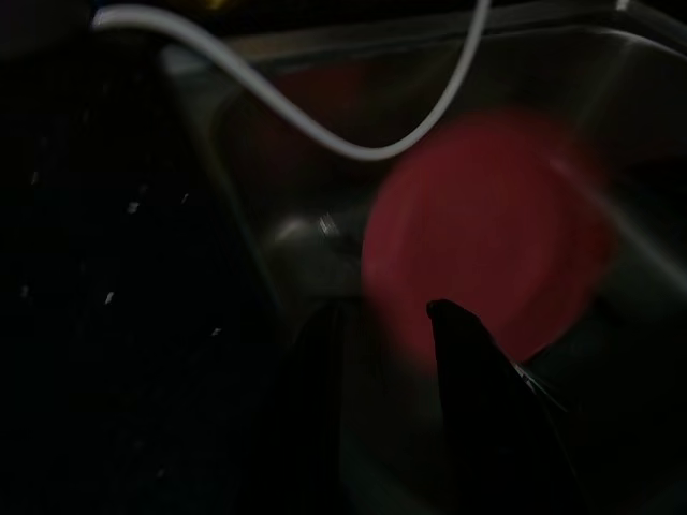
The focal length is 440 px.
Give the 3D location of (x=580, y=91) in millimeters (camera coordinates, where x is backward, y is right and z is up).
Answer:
(-510, 275, 193)

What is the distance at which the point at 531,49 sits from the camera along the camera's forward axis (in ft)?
1.515

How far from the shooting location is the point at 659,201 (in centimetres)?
50.5

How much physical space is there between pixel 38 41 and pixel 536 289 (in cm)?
37.9

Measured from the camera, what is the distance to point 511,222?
0.354 meters

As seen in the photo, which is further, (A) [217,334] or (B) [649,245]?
(B) [649,245]

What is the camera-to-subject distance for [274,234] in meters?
0.444

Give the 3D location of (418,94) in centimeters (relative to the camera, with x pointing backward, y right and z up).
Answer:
(-43.6, 7.2, 16.1)

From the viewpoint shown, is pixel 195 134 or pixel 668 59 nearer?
pixel 195 134

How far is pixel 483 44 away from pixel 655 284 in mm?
333

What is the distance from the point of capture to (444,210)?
14.01 inches

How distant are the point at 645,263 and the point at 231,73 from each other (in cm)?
50.0

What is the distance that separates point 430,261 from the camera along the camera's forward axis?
0.361m

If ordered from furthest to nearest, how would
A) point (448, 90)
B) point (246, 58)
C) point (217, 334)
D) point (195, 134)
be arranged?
point (448, 90), point (246, 58), point (195, 134), point (217, 334)

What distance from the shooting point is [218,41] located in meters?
0.331

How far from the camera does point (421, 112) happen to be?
0.452m

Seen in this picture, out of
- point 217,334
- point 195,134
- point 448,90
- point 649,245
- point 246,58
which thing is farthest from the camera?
point 649,245

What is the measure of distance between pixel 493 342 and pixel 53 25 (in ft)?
1.011

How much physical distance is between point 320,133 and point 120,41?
15.6 centimetres

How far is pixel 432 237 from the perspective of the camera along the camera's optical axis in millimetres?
359

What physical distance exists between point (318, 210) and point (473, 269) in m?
0.186

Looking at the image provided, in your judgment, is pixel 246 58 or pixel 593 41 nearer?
pixel 246 58

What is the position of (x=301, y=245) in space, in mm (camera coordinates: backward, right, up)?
(-462, -48, 11)
